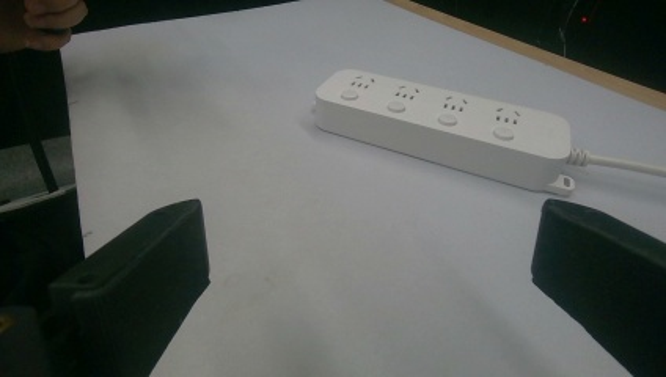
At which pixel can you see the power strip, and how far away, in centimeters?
(448, 126), 25.8 centimeters

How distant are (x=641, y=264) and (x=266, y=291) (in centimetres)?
16.2

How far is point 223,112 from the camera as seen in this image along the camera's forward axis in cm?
32.6

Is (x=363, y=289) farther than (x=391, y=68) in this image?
No

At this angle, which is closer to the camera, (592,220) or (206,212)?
(592,220)

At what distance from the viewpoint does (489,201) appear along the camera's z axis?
0.244 meters

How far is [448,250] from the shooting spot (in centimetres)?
21.2

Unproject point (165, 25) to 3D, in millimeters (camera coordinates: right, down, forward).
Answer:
(-244, -237, 496)

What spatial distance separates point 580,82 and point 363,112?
0.288 m

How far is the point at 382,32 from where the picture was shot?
0.500 meters

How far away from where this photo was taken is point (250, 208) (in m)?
0.235

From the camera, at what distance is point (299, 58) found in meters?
0.421

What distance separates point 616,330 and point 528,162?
0.629ft

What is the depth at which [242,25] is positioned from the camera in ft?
1.659

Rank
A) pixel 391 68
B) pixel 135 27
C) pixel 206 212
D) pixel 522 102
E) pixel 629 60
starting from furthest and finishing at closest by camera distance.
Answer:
1. pixel 629 60
2. pixel 135 27
3. pixel 391 68
4. pixel 522 102
5. pixel 206 212

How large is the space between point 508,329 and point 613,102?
1.027 ft

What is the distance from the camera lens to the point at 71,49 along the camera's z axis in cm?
42.6

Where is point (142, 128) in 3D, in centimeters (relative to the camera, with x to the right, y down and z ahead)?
(-17.0, -5.4, 30.3)
